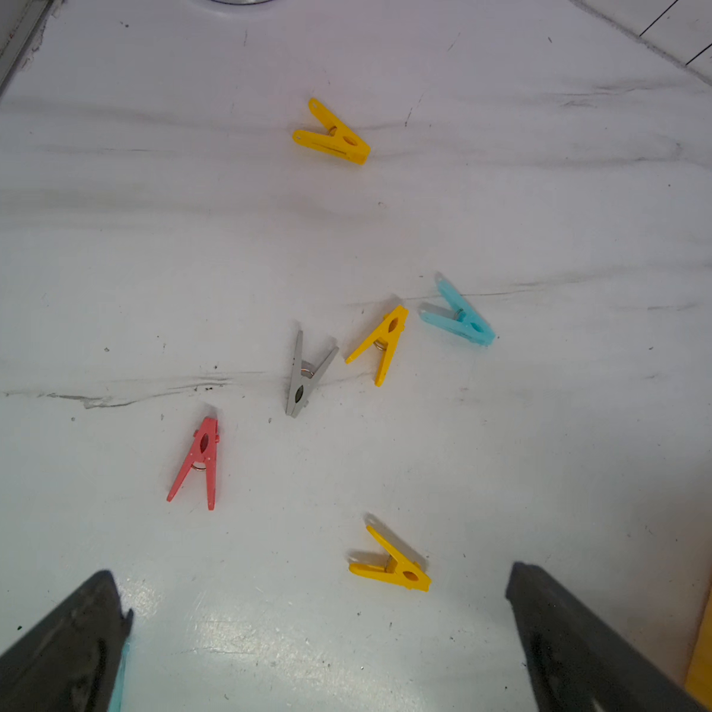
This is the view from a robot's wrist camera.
Give the lateral move that would center the gripper on the red pin at (201, 455). (Unit: centimetres) Just the number. Use signs: + is left.
=> 6.4
Give the lateral move that would center the gripper on the grey pin at (304, 374). (Unit: centimetres) Just the number. Count left as positive.
=> -0.3
Give the lateral move that would center the gripper on the small yellow clothespin at (403, 572). (Unit: centimetres) Just the number. Positive means left.
=> -7.0
find the forward offset of the grey pin at (304, 374) from the fingertips along the gripper's axis
(Unit: centimetres) Just the number.
=> 18.2
